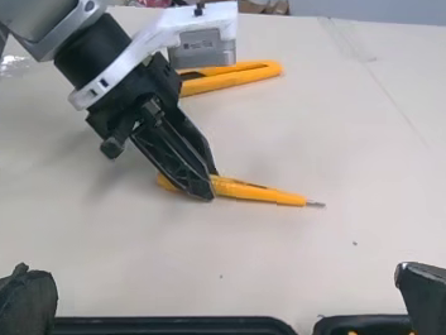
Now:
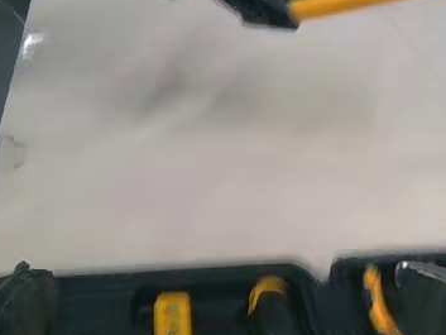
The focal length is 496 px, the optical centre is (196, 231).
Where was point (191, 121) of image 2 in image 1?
hidden
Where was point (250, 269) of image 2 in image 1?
[230, 321]
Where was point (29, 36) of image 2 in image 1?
[10, 55]
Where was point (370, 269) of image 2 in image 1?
[355, 332]
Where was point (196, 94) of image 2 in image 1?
hidden
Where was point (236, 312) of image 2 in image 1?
out of view
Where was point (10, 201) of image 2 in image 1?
out of view
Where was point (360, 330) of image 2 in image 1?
out of view
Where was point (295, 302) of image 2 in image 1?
out of view
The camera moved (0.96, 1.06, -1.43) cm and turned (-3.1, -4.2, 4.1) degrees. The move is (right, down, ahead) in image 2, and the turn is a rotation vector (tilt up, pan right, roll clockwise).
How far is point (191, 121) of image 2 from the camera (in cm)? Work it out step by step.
Match in image 1: hidden, so can't triangulate
Depth by eye ~ 40.7 cm
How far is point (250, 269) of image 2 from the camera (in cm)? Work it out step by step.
Match in image 1: (230, 321)
Lens distortion: small
Without the rotation = (230, 321) rotated by (3.1, 4.2, -4.1) degrees = (272, 290)
Parallax in x = 272 - 250 = 22 px
Pixels from centre = 272 - 196 = 76 px
Depth = (focal length * move right - pixels from centre * move ahead) / parallax = (496 * 0.96 - 76 * (-1.43)) / 22 = (476.16 - (-108.68)) / 22 = 584.84 / 22 = 26.6 cm
